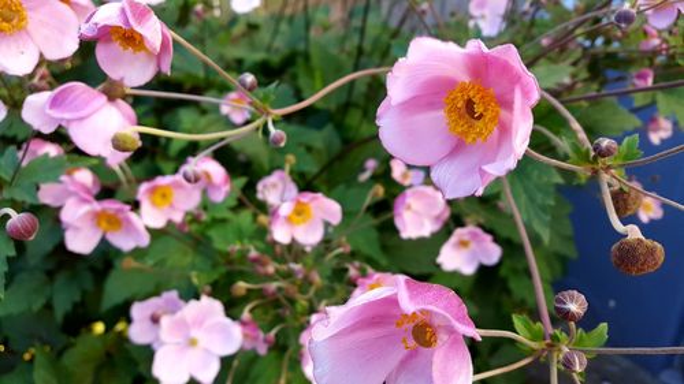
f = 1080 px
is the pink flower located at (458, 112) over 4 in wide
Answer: No.
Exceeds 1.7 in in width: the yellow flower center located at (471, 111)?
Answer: No.
